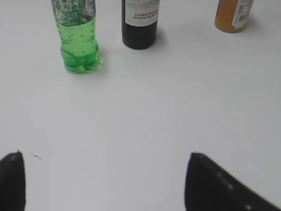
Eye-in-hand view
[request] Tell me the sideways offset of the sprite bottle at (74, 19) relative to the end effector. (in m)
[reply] 0.037 m to the left.
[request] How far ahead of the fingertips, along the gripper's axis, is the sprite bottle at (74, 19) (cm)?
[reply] 33.6 cm.
